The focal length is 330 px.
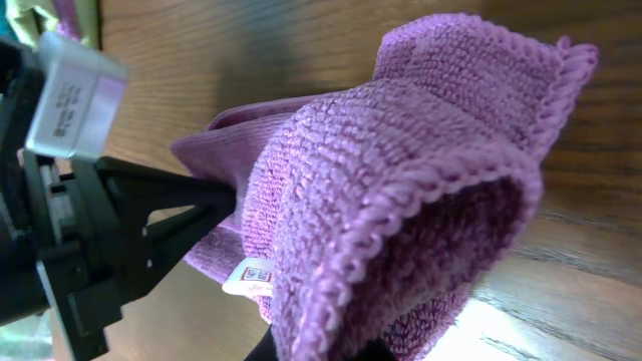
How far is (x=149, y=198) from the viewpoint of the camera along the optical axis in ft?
0.53

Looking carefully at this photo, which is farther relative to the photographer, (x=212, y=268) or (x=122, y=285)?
(x=212, y=268)

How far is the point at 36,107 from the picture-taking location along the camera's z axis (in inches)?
4.53

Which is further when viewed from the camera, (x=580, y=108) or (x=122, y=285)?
(x=122, y=285)

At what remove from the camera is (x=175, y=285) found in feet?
0.97

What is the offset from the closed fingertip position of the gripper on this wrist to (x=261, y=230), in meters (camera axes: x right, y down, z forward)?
(-0.026, -0.011, 0.057)

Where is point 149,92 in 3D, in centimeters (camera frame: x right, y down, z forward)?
(-15.6, -8.0, 30.1)

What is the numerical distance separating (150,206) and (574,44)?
0.18 m

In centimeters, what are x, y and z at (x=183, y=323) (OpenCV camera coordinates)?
(-12.1, 13.0, 29.0)

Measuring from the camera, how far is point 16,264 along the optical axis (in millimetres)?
129

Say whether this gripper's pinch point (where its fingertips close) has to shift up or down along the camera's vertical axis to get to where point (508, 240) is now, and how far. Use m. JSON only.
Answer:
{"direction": "up", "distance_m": 0.019}

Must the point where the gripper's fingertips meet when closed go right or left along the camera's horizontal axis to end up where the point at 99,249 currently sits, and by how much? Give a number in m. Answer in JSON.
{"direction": "left", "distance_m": 0.091}

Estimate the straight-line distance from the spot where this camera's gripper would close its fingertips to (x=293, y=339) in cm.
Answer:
3.4

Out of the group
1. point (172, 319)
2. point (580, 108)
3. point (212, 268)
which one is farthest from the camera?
point (172, 319)

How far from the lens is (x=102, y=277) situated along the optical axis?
138mm

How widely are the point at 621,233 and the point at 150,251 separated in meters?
0.19

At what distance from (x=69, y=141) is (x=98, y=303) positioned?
0.223 feet

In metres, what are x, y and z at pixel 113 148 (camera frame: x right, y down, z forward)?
(-0.237, -0.035, 0.375)

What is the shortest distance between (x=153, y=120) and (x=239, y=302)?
18.4 centimetres

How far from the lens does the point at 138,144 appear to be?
326mm

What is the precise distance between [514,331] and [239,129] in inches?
5.97

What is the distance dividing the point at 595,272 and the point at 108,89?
181mm

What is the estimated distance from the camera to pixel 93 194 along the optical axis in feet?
0.48

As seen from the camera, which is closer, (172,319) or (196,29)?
(196,29)

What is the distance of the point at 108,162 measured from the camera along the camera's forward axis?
0.17 metres

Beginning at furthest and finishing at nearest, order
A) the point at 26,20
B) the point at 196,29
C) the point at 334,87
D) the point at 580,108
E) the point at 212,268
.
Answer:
1. the point at 26,20
2. the point at 196,29
3. the point at 212,268
4. the point at 334,87
5. the point at 580,108

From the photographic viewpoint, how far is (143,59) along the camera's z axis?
30.4 centimetres
